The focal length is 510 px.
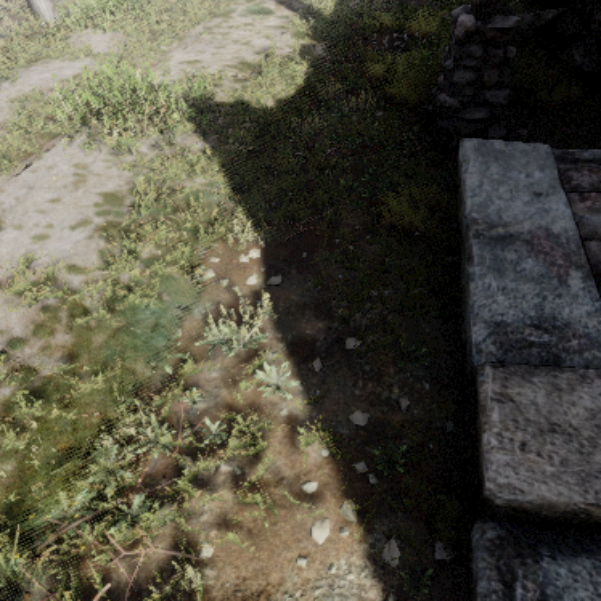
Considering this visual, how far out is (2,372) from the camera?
3.38m

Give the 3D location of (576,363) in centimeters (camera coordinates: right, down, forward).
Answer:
(143, 33, 265)

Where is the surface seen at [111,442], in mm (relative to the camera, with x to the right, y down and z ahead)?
(-1153, 866, 3198)

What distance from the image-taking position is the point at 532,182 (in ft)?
12.5

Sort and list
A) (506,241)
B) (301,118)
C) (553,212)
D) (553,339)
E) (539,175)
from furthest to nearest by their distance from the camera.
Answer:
(301,118), (539,175), (553,212), (506,241), (553,339)

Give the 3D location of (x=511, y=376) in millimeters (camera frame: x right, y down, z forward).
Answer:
(1071, 383, 2590)

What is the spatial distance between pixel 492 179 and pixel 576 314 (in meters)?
1.40

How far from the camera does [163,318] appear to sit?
3838mm

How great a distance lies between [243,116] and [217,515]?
14.0ft

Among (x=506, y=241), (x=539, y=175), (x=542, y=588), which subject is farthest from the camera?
(x=539, y=175)

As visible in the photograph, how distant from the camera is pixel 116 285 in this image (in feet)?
13.2

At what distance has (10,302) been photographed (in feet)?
12.6

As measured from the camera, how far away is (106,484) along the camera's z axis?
120 inches

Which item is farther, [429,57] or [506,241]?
[429,57]

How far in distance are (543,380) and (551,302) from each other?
0.58 meters

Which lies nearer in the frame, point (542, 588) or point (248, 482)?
point (542, 588)

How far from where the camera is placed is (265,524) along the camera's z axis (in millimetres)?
2852

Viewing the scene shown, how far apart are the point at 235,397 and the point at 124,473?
0.81m

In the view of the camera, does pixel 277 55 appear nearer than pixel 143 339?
No

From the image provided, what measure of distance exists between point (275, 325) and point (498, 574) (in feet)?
7.30

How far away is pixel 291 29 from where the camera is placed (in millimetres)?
7796

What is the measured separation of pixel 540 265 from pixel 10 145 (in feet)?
17.7

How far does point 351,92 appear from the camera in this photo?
21.5ft
